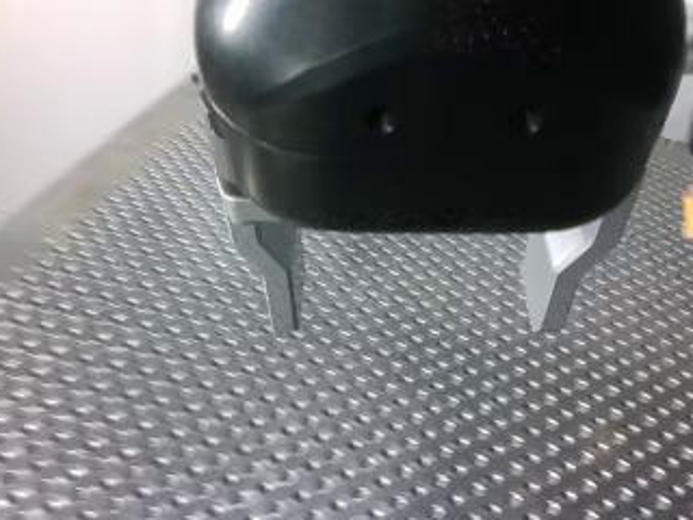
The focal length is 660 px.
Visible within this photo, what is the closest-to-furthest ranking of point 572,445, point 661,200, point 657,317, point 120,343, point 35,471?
point 35,471 → point 572,445 → point 120,343 → point 657,317 → point 661,200

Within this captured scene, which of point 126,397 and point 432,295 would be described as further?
point 432,295

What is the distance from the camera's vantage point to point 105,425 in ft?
1.245

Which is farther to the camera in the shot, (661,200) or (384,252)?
(661,200)

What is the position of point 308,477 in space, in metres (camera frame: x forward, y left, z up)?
(0.357, 0.021, -0.119)

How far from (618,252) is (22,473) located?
1.529ft

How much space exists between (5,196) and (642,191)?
5.079ft

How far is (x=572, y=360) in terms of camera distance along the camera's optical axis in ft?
1.452

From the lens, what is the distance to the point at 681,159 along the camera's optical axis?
71.4 cm

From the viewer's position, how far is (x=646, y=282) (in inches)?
20.48

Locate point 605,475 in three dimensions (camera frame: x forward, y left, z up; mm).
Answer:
(369, -148, -123)

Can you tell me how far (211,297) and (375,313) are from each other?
119 mm

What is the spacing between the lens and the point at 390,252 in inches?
21.14

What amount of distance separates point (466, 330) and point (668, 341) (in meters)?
0.145

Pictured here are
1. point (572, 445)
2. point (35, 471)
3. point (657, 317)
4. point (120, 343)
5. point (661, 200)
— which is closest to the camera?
point (35, 471)

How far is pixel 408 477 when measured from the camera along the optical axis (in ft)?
1.180

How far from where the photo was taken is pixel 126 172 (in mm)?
618

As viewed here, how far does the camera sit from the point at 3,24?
1.395m

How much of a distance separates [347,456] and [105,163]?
1.314 feet

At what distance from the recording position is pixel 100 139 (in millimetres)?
1483

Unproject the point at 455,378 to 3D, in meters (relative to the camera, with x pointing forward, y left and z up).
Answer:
(0.425, -0.071, -0.077)

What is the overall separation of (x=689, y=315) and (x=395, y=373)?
0.239m
